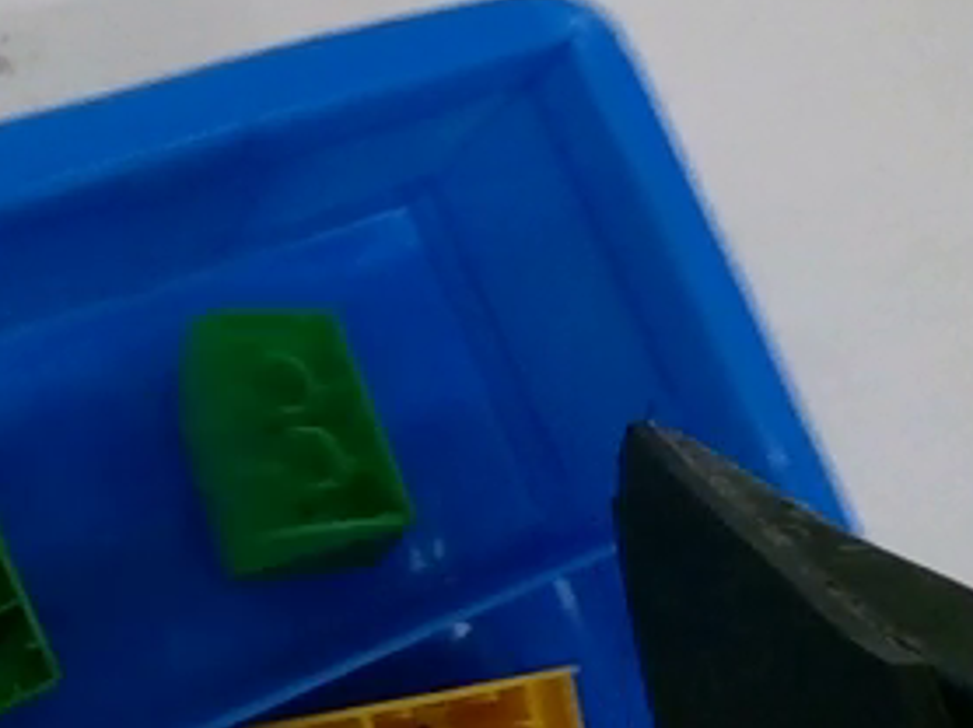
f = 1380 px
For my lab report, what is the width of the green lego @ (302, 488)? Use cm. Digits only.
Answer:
3.6
